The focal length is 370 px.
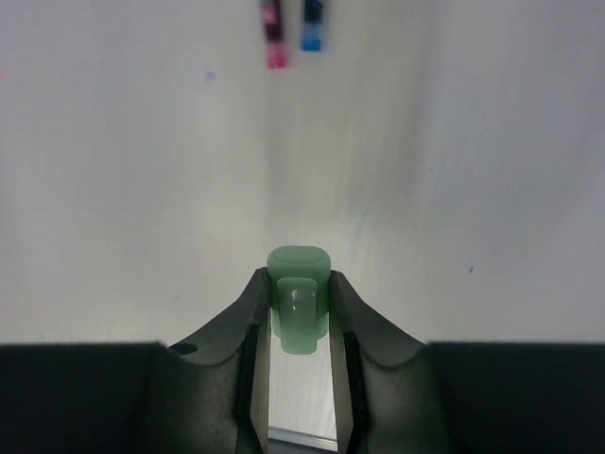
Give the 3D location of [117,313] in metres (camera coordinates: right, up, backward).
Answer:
(-0.127, -0.056, -0.248)

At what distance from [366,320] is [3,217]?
251mm

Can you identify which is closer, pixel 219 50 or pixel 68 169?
pixel 219 50

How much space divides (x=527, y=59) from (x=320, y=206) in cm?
11.4

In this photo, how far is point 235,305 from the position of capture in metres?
0.104

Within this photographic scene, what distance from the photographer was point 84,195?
21.6cm

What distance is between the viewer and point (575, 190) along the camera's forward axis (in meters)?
0.176

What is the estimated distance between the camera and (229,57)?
0.576 ft

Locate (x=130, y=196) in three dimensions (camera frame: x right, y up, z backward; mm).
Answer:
(-101, 20, -212)

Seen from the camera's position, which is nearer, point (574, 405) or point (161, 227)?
point (574, 405)

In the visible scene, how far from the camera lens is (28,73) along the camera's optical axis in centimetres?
19.3

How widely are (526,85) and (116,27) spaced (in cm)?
19.3

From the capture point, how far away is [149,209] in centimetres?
21.4

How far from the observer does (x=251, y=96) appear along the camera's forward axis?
18.1 centimetres

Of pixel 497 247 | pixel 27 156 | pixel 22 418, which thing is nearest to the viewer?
pixel 22 418

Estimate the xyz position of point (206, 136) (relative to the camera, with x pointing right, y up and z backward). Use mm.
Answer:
(-52, 49, -192)

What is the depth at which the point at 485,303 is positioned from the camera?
0.205 m

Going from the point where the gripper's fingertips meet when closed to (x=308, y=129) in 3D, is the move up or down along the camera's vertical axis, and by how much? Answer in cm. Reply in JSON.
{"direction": "up", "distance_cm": 7.0}

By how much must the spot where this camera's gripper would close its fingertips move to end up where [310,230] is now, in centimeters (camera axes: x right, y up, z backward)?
(0.4, 2.0, -5.5)

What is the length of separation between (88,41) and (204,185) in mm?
90

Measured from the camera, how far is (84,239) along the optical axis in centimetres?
22.9

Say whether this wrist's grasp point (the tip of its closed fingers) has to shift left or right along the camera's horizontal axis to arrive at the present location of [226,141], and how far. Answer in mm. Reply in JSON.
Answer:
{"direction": "left", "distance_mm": 40}

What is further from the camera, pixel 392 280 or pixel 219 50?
pixel 392 280

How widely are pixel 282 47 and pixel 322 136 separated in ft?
0.145

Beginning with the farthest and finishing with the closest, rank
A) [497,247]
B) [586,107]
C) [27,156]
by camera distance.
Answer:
[27,156] > [497,247] > [586,107]

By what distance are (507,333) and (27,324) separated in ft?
1.056

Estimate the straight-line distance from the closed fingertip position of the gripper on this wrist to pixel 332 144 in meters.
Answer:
0.073
